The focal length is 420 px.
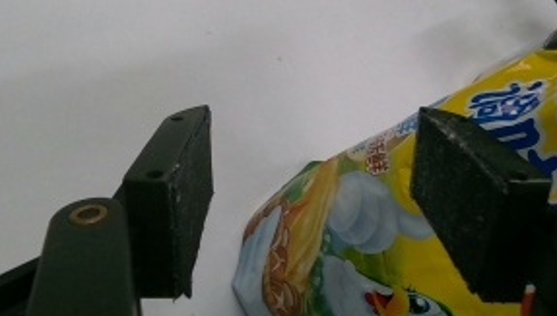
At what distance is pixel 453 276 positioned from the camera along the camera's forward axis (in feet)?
0.409

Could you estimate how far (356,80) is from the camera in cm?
28.2

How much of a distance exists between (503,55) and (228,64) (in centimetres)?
31.0

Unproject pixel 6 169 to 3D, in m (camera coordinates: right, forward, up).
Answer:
(-0.102, 0.156, -0.004)

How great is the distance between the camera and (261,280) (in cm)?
17.4

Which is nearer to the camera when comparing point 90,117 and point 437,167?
point 437,167

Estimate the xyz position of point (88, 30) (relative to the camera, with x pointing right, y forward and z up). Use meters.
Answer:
(-0.089, 0.192, 0.060)

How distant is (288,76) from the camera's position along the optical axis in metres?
0.250

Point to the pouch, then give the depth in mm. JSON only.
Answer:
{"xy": [375, 254], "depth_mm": 137}

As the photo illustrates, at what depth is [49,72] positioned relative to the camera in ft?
0.578

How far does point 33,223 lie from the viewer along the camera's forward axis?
0.510ft

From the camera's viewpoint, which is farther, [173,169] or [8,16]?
[8,16]

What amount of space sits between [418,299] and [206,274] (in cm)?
9.2

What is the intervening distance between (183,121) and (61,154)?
9.9 centimetres

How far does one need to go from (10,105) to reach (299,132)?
0.462 ft

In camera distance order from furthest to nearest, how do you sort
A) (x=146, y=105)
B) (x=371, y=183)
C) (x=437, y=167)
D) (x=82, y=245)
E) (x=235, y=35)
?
(x=235, y=35)
(x=146, y=105)
(x=371, y=183)
(x=437, y=167)
(x=82, y=245)

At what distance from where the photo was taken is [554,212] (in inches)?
2.73

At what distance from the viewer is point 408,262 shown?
131 mm
